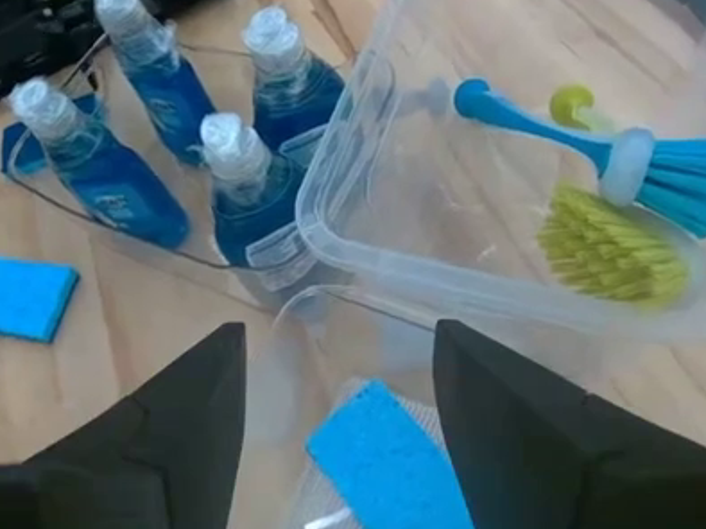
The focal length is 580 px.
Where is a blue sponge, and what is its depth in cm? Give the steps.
Location: (13, 296)
Endpoints: (6, 335), (20, 261)
Span in pixels = √((20 - 6)² + (335 - 261)²) = 75 px
Physical span ≈ 6.6 cm
Depth = focal length · physical span / span in pixels = 580 · 6.6 / 75 = 51.0 cm
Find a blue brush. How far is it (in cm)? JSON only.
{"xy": [674, 176], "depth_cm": 22.3}
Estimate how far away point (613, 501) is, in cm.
5.7
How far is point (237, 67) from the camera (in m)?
0.569
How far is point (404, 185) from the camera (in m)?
0.451
